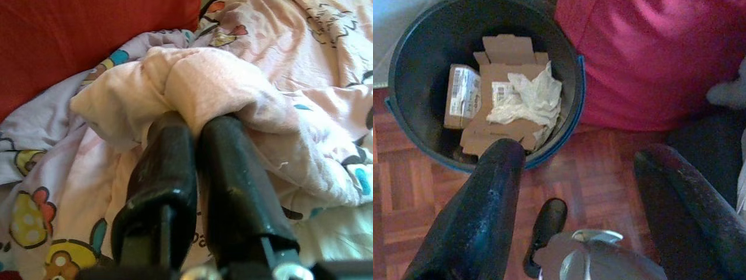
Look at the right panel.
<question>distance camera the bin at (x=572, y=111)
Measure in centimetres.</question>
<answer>39.3 cm or so.</answer>
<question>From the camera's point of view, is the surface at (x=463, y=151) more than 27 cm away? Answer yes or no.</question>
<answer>Yes</answer>
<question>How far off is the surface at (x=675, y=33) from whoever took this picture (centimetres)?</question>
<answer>That's 33.4 cm.</answer>
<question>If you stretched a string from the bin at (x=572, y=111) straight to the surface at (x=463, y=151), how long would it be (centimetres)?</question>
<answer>The distance is about 23.6 cm.</answer>
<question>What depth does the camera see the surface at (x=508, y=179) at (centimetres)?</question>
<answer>7.3 cm.</answer>
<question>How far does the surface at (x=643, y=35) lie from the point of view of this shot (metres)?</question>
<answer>About 0.336 m from the camera.</answer>
